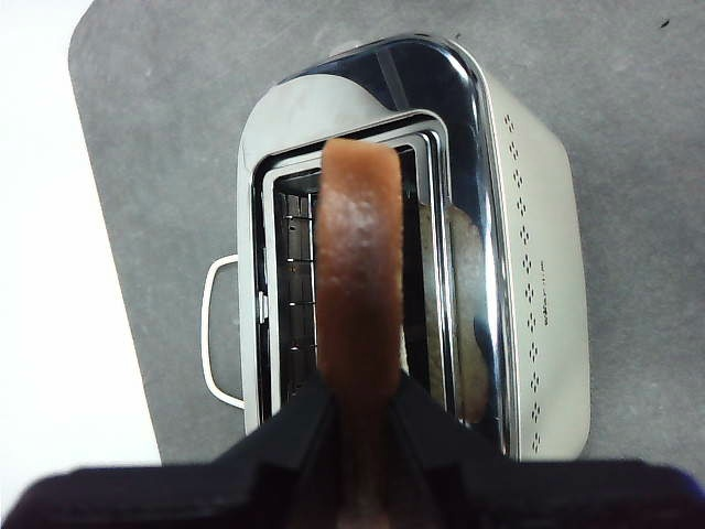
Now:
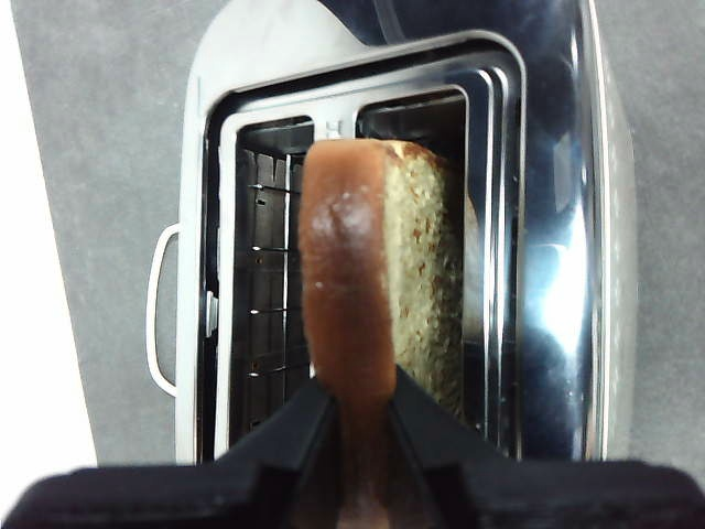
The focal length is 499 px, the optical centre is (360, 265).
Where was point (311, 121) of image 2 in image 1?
[322, 171]
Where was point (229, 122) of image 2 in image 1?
[268, 176]
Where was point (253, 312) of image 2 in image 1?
[292, 304]
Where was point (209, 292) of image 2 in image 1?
[261, 292]
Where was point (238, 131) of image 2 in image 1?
[274, 181]
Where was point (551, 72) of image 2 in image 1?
[462, 133]
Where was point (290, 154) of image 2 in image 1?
[310, 193]
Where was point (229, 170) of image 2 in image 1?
[270, 207]
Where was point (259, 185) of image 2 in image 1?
[290, 216]
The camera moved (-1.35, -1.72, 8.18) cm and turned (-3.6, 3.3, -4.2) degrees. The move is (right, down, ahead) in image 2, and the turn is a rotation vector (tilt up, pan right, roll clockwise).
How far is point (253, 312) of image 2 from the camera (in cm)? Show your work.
Same point in image 1: (292, 304)
Lens distortion: small
Without the rotation = (292, 304) rotated by (3.6, -3.3, 4.2) degrees = (261, 267)
Disparity in y = 267 - 312 = -45 px
Pixels from centre = 267 - 265 = 2 px
Depth = (focal length * move down - pixels from centre * move ahead) / disparity = (499 * (-1.72) - 2 * 8.18) / (-45) = (-858.28 - 16.36) / (-45) = -874.64 / (-45) = 19.4 cm
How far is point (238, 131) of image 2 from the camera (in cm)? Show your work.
Same point in image 1: (274, 181)
Lens distortion: small
Without the rotation = (274, 181) rotated by (3.6, -3.3, 4.2) degrees = (250, 140)
Disparity in x = 250 - 238 = 12 px
Pixels from centre = 250 - 360 = -110 px
Depth = (focal length * move right - pixels from centre * move ahead) / disparity = (499 * (-1.35) - (-110) * 8.18) / 12 = (-673.65 - (-899.8)) / 12 = 226.15 / 12 = 18.8 cm
